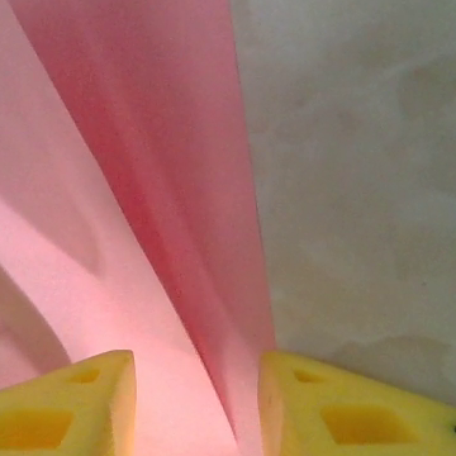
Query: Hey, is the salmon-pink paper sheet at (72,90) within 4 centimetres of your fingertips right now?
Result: No
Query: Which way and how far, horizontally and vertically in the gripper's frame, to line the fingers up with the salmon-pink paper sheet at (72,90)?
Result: Left by 3.2 centimetres; up by 4.0 centimetres
